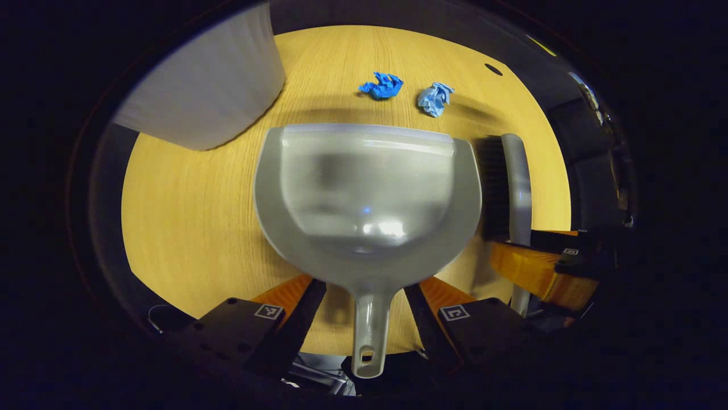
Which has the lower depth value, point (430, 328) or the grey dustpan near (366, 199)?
point (430, 328)
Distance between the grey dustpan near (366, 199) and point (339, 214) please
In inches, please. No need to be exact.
about 1 in
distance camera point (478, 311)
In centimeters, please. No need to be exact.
about 6 cm
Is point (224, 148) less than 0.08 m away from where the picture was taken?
no
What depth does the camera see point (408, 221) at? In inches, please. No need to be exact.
about 6 in
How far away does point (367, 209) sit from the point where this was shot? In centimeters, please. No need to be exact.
about 15 cm
